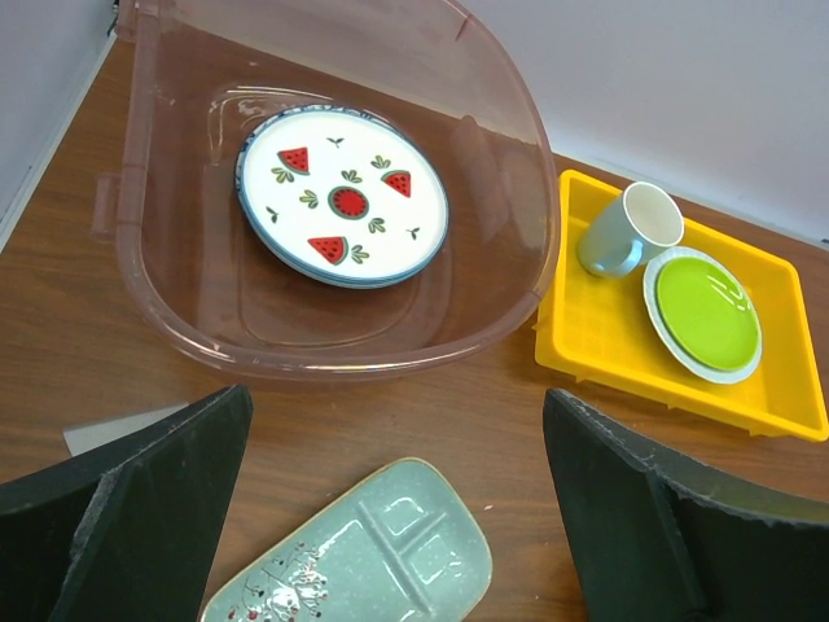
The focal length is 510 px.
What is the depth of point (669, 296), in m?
0.61
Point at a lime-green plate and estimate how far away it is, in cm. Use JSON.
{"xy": [706, 310], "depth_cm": 62.7}
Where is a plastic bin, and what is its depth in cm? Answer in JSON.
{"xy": [220, 64], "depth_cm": 56.2}
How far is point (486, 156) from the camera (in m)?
0.53
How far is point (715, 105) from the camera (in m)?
0.65
